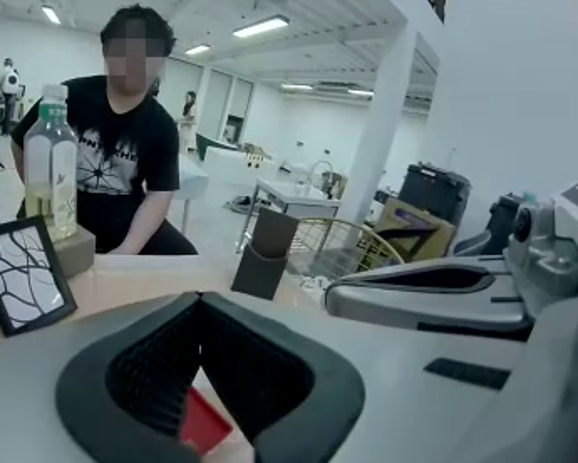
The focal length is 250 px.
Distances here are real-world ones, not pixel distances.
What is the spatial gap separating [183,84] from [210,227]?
127.04 inches

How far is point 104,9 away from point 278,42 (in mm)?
3200

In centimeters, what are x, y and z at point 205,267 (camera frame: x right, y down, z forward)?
(-16.9, 8.0, 51.5)

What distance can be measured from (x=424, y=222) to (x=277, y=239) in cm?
194.1

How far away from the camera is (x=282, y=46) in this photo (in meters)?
3.676

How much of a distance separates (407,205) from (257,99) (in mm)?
3536

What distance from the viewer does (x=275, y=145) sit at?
503.2 centimetres

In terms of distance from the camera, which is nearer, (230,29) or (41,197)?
(41,197)

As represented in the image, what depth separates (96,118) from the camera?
0.488 metres

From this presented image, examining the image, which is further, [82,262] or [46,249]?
[82,262]

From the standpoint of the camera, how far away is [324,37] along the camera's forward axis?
3.181 metres

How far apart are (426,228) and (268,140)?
3879mm

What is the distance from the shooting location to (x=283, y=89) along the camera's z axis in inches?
184.73

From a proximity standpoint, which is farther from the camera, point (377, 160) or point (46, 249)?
point (377, 160)

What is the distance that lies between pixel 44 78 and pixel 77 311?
5.504 metres

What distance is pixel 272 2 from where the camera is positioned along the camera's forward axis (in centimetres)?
242.3

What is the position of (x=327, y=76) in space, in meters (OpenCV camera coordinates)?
(0.951, -3.016, 4.654)

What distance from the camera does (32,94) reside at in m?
2.568

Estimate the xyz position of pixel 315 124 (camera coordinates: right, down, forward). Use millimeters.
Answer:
(647, -2167, 5138)

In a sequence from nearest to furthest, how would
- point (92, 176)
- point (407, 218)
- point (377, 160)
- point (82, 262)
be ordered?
1. point (82, 262)
2. point (92, 176)
3. point (407, 218)
4. point (377, 160)

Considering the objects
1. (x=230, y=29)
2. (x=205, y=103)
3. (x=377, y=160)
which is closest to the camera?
(x=377, y=160)

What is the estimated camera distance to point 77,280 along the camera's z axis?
0.321 meters

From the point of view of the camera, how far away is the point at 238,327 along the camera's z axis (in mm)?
90
